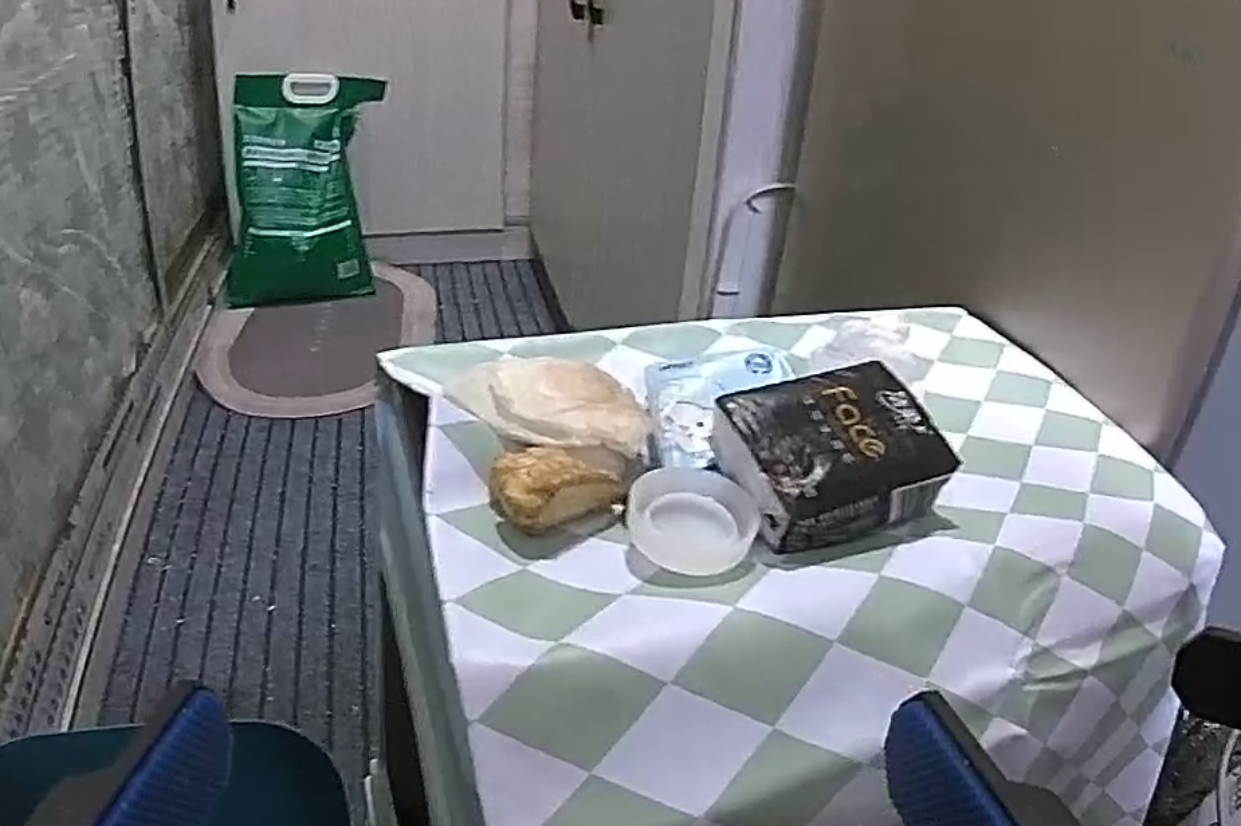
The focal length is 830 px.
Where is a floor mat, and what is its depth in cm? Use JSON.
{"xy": [318, 358], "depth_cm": 125.3}
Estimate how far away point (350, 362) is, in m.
1.25
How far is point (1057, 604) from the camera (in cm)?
23.5
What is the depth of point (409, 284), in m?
1.51
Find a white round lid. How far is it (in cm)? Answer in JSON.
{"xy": [694, 519], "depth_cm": 25.9}
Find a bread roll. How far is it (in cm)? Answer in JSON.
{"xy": [553, 492], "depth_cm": 24.8}
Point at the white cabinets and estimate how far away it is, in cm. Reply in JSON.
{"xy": [377, 59], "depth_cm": 133.0}
